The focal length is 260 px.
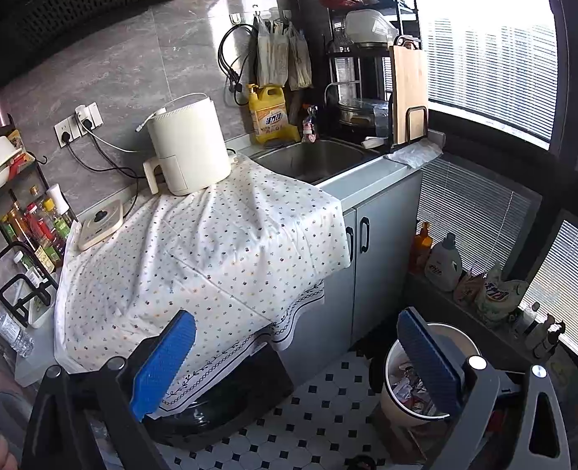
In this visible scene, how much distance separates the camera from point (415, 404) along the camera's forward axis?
1.755 feet

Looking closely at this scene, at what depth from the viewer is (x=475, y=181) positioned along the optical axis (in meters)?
0.714

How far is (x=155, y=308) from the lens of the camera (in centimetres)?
41.2

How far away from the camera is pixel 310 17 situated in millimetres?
751

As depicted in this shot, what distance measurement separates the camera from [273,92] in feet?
2.890

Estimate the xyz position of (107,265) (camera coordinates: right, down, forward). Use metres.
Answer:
(-0.457, 0.075, 0.522)

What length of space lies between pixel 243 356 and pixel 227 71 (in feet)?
3.128

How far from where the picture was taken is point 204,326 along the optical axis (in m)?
0.483

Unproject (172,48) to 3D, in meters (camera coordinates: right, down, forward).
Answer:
(-0.409, -0.644, 0.645)

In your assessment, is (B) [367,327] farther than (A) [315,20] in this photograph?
Yes

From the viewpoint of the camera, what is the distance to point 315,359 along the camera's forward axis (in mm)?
971

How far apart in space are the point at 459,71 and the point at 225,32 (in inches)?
33.00

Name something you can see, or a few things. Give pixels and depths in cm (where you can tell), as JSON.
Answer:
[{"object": "black-and-white floor tiles", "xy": [295, 422], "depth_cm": 93.7}, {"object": "dotted white cloth", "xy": [195, 251], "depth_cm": 50.2}, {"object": "small induction hob", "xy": [102, 224], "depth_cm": 64.9}, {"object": "cream air fryer", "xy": [187, 147], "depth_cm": 63.2}, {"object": "trash bin", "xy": [416, 372]}]

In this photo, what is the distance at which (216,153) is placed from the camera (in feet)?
2.281

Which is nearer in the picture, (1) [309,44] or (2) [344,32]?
(2) [344,32]

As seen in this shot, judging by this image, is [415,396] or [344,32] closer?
[415,396]

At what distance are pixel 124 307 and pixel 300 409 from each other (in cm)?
96.1
